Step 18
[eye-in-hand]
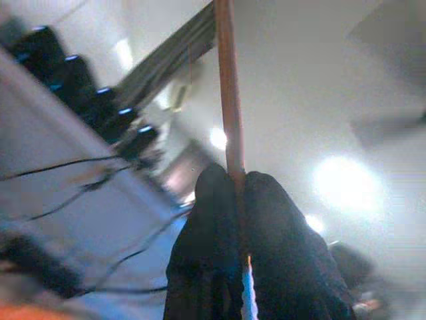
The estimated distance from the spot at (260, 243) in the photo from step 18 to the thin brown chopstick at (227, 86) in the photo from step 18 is 6 centimeters.
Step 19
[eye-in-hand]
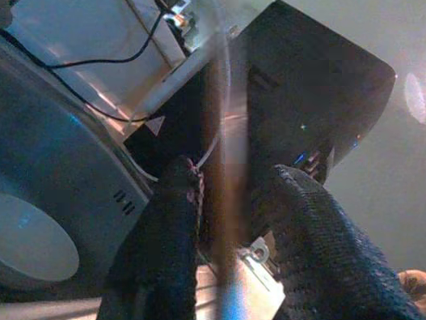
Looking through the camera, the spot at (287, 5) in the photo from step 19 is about 65 centimeters away.
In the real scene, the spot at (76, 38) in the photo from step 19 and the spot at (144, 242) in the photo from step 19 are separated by 59 centimeters, point to point.
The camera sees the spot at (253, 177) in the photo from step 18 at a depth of 9 centimeters.
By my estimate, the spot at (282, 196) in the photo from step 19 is 8 centimeters from the camera.
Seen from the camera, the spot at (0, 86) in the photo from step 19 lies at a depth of 44 centimeters.
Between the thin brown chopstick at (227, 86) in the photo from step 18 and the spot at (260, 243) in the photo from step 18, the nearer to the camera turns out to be the spot at (260, 243) in the photo from step 18.
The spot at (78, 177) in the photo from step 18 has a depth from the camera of 50 centimeters.
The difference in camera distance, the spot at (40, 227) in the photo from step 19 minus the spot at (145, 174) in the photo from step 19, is -12 centimeters.
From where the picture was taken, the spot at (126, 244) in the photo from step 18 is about 51 centimeters away.
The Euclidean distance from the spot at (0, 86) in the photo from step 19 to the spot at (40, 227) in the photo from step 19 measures 21 centimeters.
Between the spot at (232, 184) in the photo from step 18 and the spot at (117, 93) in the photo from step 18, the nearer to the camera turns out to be the spot at (232, 184) in the photo from step 18.
